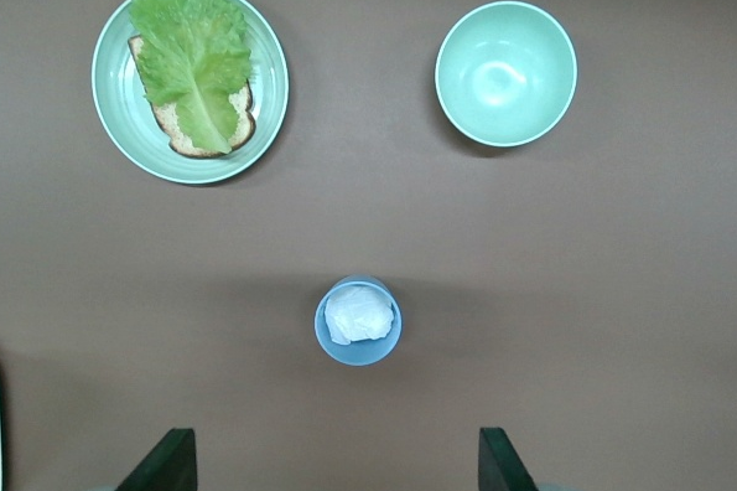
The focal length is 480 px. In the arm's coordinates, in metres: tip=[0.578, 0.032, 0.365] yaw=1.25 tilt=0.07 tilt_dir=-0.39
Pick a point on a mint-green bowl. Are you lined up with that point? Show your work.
Mint-green bowl: at (507, 62)
Spot straight below the gripper: (361, 260)
Offset right in the picture ~ 0.155 m
Offset up in the picture ~ 0.203 m
Picture right, in the arm's axes = (cos(yaw), sin(yaw)) = (cos(1.25), sin(1.25)) = (0.315, 0.949)
Picture up, in the arm's axes = (-sin(yaw), cos(yaw)) = (-0.949, 0.315)
Move = offset right * picture right + offset up * picture up = 0.155 * (0.315, 0.949) + 0.203 * (-0.949, 0.315) = (-0.144, 0.211) m
Target = tip + move = (0.578, 0.032) + (-0.144, 0.211) = (0.434, 0.243) m
Distance to move = sqrt((-0.144)**2 + 0.211**2) = 0.255 m
Lined up (within 0.02 m)? 0.255 >= 0.02, so no
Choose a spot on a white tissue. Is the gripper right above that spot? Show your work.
White tissue: at (358, 313)
Spot straight below the gripper: (361, 260)
Offset right in the picture ~ -0.003 m
Offset up in the picture ~ -0.043 m
Picture right, in the arm's axes = (cos(yaw), sin(yaw)) = (cos(1.25), sin(1.25)) = (0.315, 0.949)
Picture up, in the arm's axes = (-sin(yaw), cos(yaw)) = (-0.949, 0.315)
Move = offset right * picture right + offset up * picture up = -0.003 * (0.315, 0.949) + (-0.043) * (-0.949, 0.315) = (0.040, -0.016) m
Target = tip + move = (0.578, 0.032) + (0.040, -0.016) = (0.618, 0.016) m
Distance to move = sqrt(0.040**2 + (-0.016)**2) = 0.043 m
Lined up (within 0.02 m)? 0.043 >= 0.02, so no
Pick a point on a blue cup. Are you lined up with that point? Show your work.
Blue cup: at (361, 351)
Spot straight below the gripper: (361, 260)
Offset right in the picture ~ -0.001 m
Offset up in the picture ~ -0.079 m
Picture right, in the arm's axes = (cos(yaw), sin(yaw)) = (cos(1.25), sin(1.25)) = (0.315, 0.949)
Picture up, in the arm's axes = (-sin(yaw), cos(yaw)) = (-0.949, 0.315)
Move = offset right * picture right + offset up * picture up = -0.001 * (0.315, 0.949) + (-0.079) * (-0.949, 0.315) = (0.075, -0.026) m
Target = tip + move = (0.578, 0.032) + (0.075, -0.026) = (0.653, 0.006) m
Distance to move = sqrt(0.075**2 + (-0.026)**2) = 0.079 m
Lined up (within 0.02 m)? 0.079 >= 0.02, so no
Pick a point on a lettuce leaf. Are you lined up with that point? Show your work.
Lettuce leaf: at (193, 60)
Spot straight below the gripper: (361, 260)
Offset right in the picture ~ -0.159 m
Offset up in the picture ~ 0.209 m
Picture right, in the arm's axes = (cos(yaw), sin(yaw)) = (cos(1.25), sin(1.25)) = (0.315, 0.949)
Picture up, in the arm's axes = (-sin(yaw), cos(yaw)) = (-0.949, 0.315)
Move = offset right * picture right + offset up * picture up = -0.159 * (0.315, 0.949) + 0.209 * (-0.949, 0.315) = (-0.248, -0.085) m
Target = tip + move = (0.578, 0.032) + (-0.248, -0.085) = (0.330, -0.053) m
Distance to move = sqrt((-0.248)**2 + (-0.085)**2) = 0.262 m
Lined up (within 0.02 m)? 0.262 >= 0.02, so no
